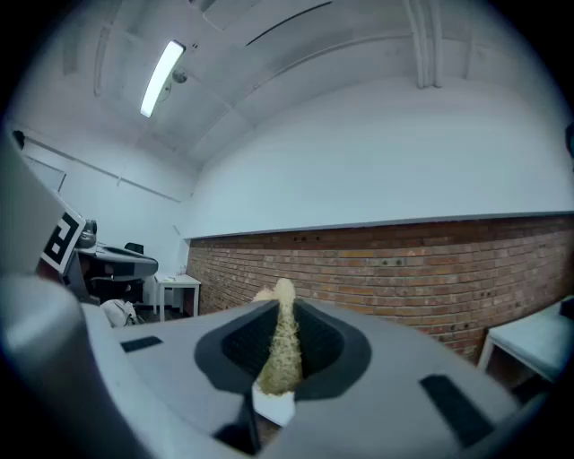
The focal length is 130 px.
- The spot at 166,246 vs the spot at 215,260: is the first one nearer the camera? (yes/no)
- No.
- For this image, is the camera closer to the spot at 183,139 or not, when compared with the spot at 403,189? (yes/no)
- No.
- need distance the spot at 215,260 to the spot at 183,139
Answer in a sentence.
- distance from the spot at 215,260 to the spot at 183,139 is roughly 2.38 m
